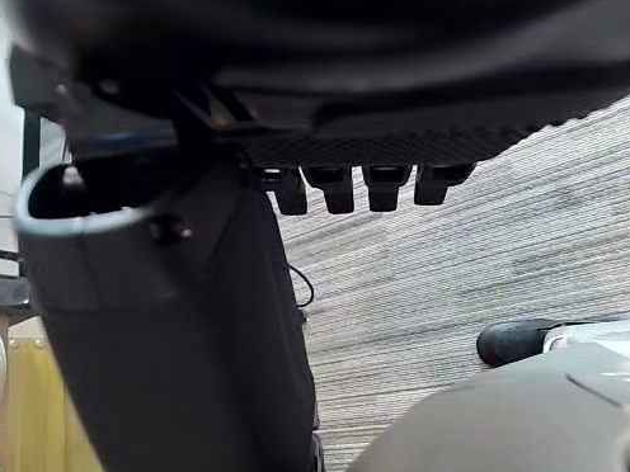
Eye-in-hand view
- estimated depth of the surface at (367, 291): 652 millimeters.
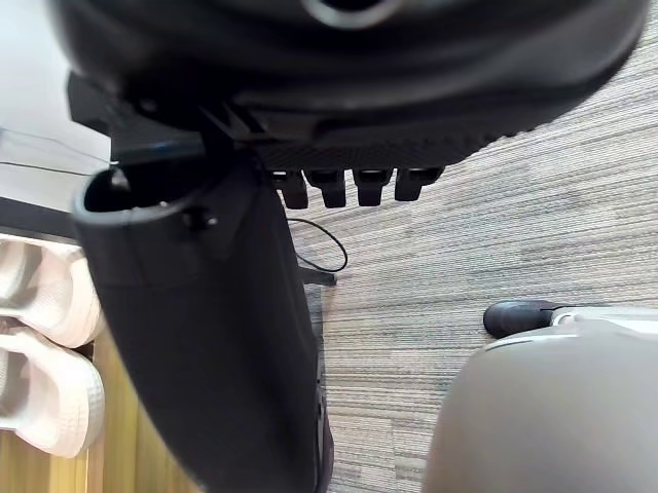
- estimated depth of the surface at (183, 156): 52 millimeters.
